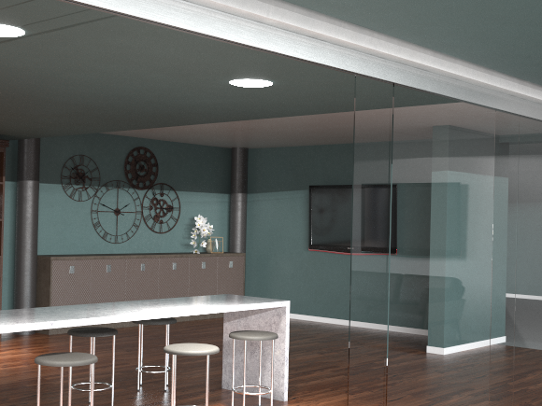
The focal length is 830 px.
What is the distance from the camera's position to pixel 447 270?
4.04 m

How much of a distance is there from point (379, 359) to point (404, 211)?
2.22 ft

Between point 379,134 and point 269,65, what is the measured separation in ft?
2.72

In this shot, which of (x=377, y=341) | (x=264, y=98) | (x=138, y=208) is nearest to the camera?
(x=377, y=341)

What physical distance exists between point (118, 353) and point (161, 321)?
72.5 inches

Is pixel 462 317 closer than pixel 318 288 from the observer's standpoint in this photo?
Yes

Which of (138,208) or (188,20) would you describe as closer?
(188,20)

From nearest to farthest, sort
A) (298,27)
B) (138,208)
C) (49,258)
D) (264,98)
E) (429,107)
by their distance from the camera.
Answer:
(298,27), (429,107), (264,98), (49,258), (138,208)

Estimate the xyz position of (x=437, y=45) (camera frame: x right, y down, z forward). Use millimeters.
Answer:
(723, -684, 3594)

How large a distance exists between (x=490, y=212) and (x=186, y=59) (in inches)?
69.8

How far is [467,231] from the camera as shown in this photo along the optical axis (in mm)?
4196

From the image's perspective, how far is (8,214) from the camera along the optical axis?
8.77 m

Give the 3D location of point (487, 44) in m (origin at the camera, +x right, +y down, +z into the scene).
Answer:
(0.93, -0.68, 3.55)

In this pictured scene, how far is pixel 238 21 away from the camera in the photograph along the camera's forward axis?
2915 millimetres

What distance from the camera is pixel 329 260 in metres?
10.3

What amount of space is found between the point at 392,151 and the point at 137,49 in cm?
126

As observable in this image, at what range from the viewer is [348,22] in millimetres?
3275

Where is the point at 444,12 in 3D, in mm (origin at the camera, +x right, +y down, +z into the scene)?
(635, -698, 3039)

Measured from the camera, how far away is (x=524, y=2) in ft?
9.43

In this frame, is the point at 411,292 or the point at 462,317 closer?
the point at 411,292

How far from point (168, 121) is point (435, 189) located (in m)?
3.23

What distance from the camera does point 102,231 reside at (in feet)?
31.7

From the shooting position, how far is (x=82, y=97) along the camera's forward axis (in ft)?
17.9
